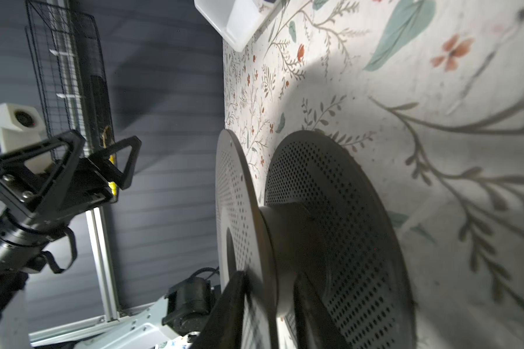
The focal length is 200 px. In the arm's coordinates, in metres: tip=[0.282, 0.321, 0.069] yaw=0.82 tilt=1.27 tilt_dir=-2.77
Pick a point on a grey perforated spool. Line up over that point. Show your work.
Grey perforated spool: pixel (333, 227)
Spot straight below the gripper: (360, 261)
Offset right in the image ≈ -0.014 m
Offset up in the image ≈ 0.016 m
Image right, in the arm's axes = (cos(yaw), sin(yaw)) = (cos(0.82), sin(0.82)) = (0.682, 0.731)
Image up, in the arm's axes = (-sin(yaw), cos(yaw)) = (-0.731, 0.682)
Move = offset right · image right + offset up · image up = -0.014 · (0.682, 0.731) + 0.016 · (-0.731, 0.682) = (-0.021, 0.001) m
Target = tip + move = (0.282, 0.321) + (-0.021, 0.001) = (0.261, 0.322) m
Length of the move = √((-0.021)² + 0.001²) = 0.021 m
Lined up already (within 0.02 m)? 0.021 ≥ 0.02, so no
